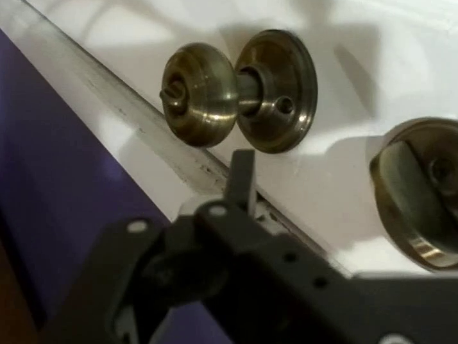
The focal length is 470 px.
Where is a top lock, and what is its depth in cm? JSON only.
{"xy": [423, 197], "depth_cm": 17.9}
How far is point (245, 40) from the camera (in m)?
0.281
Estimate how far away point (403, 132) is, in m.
0.193
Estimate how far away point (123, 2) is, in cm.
41.0
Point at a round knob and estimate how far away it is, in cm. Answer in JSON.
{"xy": [201, 95], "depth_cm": 21.7}
